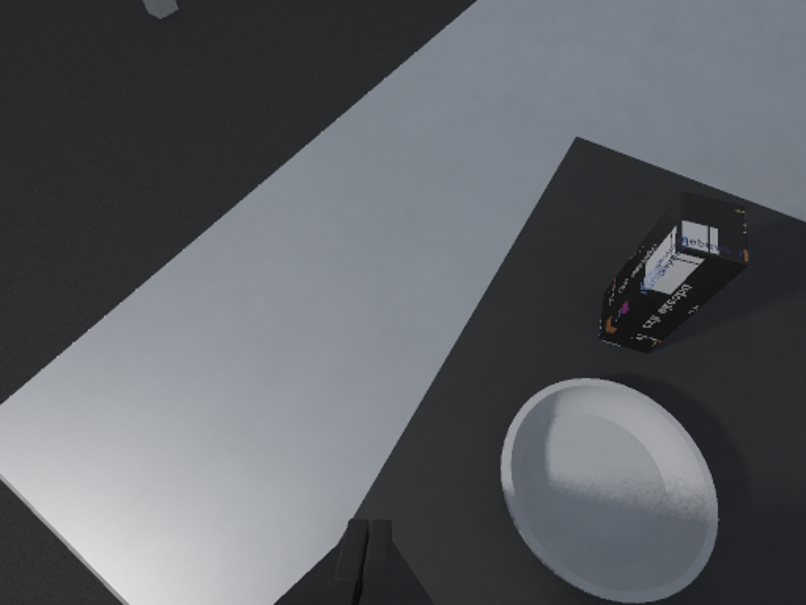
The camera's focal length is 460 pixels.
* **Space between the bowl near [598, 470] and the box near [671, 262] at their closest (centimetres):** 3.4 cm
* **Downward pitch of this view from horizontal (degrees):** 59°
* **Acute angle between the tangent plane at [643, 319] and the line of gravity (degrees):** 0°
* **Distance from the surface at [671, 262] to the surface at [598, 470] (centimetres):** 10.0 cm
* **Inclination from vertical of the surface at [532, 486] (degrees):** 90°
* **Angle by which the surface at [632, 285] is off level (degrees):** 90°
